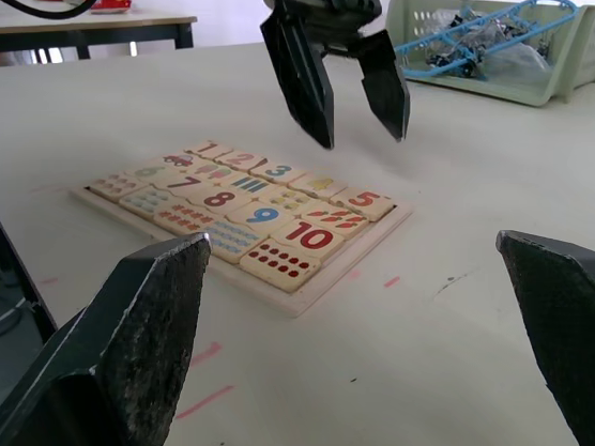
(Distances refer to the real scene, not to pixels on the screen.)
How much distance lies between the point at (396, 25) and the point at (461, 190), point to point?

16 in

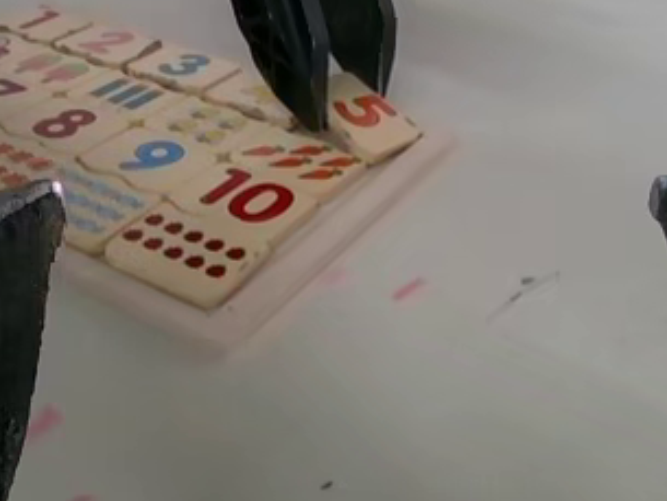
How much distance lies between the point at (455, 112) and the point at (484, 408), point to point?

5 in

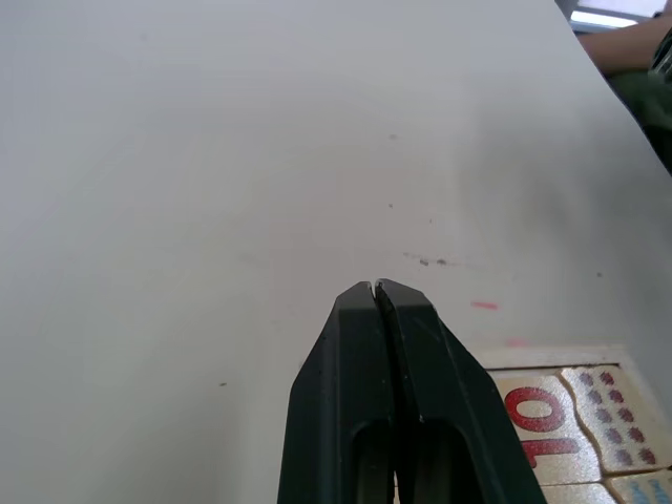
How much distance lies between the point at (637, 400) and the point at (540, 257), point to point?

3 in

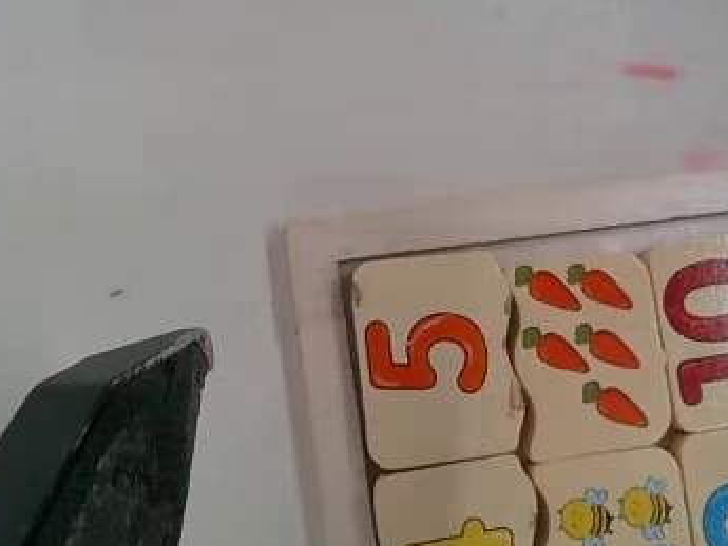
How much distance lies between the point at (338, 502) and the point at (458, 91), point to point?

3 in

